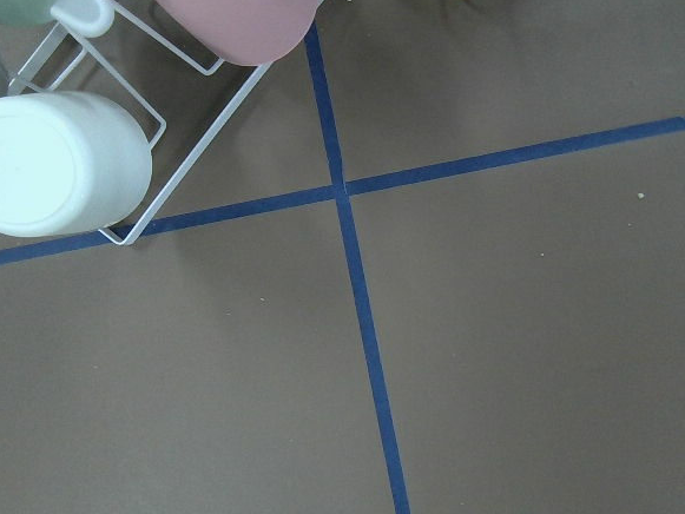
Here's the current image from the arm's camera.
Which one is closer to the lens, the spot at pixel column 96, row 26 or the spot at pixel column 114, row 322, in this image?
spot at pixel column 96, row 26
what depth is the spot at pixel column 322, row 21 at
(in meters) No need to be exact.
0.37
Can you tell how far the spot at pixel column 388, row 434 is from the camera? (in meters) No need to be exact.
0.38
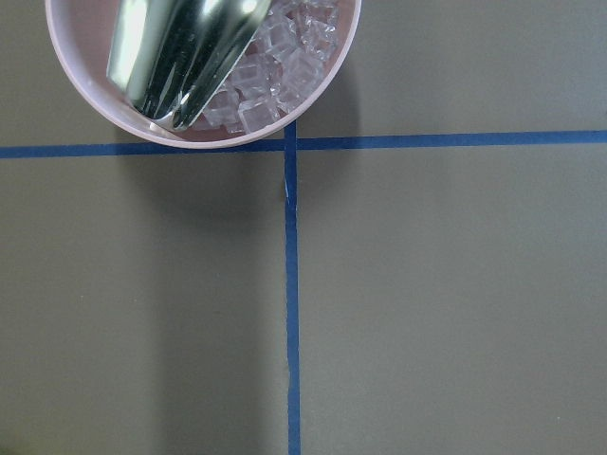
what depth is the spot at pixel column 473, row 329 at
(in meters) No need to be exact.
0.36
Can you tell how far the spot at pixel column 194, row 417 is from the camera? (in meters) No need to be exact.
0.37
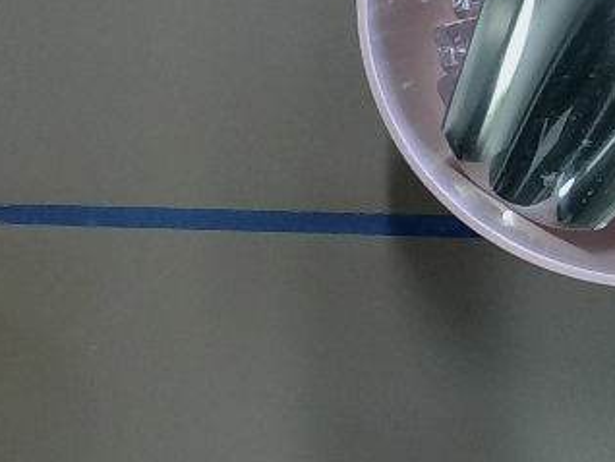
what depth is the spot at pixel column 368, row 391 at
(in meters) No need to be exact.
0.40
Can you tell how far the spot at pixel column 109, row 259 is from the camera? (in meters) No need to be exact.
0.44
